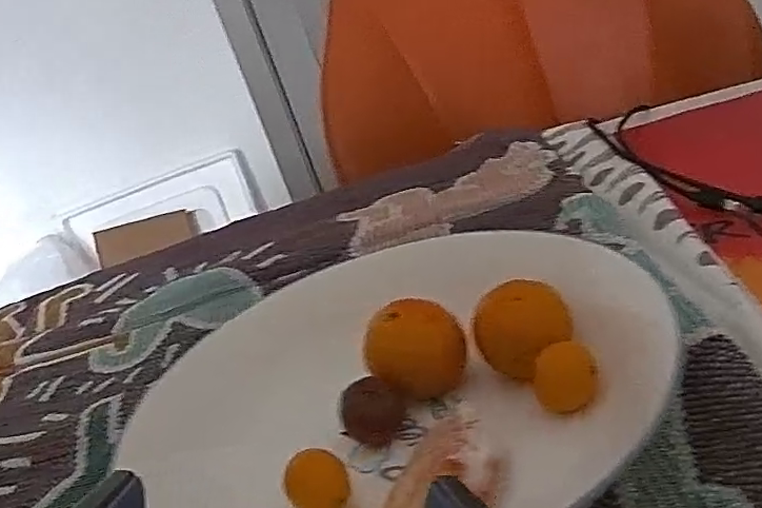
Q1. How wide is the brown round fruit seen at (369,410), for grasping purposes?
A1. Around 0.025 m across.

